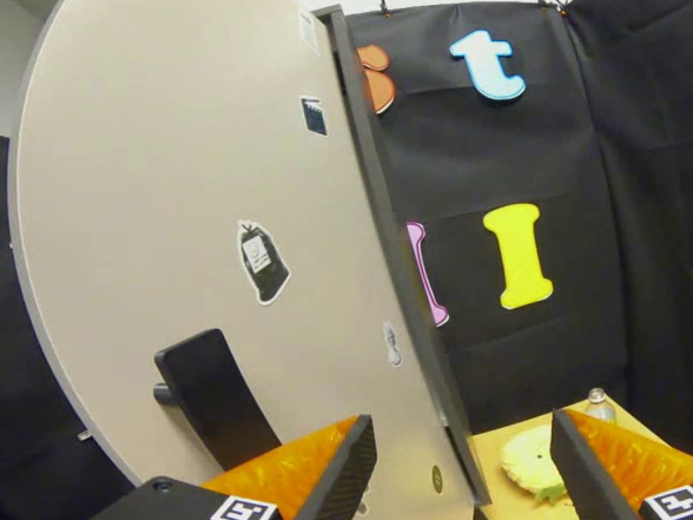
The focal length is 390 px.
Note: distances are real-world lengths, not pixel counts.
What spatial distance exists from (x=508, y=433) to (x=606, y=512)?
32.87 inches

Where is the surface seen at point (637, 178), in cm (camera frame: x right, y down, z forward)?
(86.5, -29.5, 90.9)

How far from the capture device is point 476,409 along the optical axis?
3.611 feet

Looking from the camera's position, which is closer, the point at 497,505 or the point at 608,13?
the point at 497,505

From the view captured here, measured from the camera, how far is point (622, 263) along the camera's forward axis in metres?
1.013

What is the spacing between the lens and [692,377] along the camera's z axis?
758mm

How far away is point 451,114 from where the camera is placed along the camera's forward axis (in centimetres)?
104.5

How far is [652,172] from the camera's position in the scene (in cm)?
83.3

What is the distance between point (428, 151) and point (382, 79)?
0.996ft

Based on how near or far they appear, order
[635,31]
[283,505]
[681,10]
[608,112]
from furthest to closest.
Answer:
1. [608,112]
2. [635,31]
3. [681,10]
4. [283,505]

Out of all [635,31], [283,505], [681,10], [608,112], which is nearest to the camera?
[283,505]

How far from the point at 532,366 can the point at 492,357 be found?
14.4 centimetres

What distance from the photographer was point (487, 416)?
1.099m

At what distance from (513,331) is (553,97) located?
2.909 ft

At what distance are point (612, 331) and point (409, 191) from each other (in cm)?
85.2

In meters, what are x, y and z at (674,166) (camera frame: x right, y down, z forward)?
(0.864, -0.302, 0.738)

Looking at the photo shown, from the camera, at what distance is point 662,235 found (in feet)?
2.764

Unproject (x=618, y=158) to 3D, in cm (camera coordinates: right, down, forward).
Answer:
(84.4, -38.5, 97.1)

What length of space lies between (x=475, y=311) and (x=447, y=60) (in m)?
0.904

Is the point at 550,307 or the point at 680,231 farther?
the point at 550,307

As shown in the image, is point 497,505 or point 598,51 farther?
point 598,51

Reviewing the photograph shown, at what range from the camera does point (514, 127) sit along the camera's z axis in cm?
103.1

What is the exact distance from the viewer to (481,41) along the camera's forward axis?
1016mm
